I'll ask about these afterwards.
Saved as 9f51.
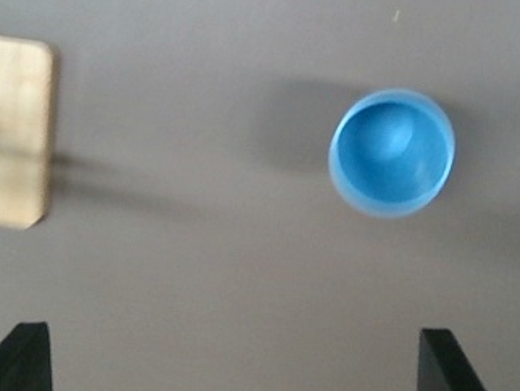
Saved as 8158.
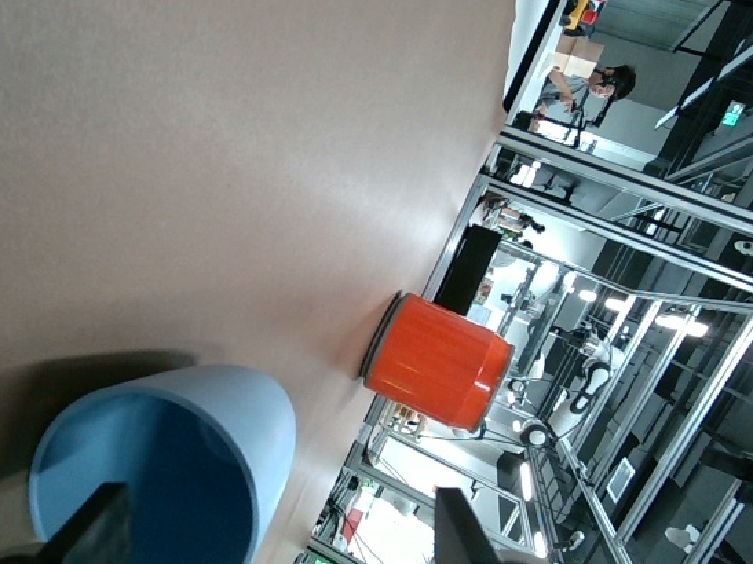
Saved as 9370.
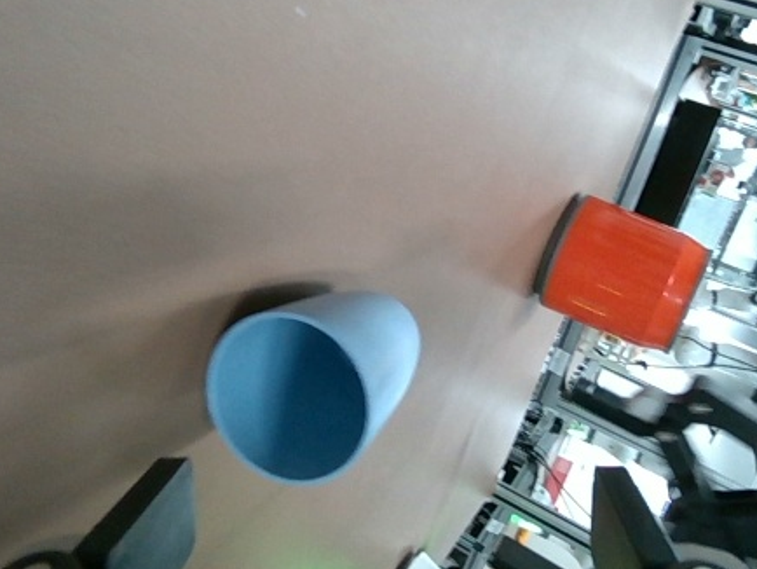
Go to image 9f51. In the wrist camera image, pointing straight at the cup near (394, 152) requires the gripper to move up.
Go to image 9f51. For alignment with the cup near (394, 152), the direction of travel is right.
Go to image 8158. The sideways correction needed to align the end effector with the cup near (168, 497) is 5.5 centimetres left.
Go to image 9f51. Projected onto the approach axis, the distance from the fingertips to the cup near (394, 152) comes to 34.6 centimetres.
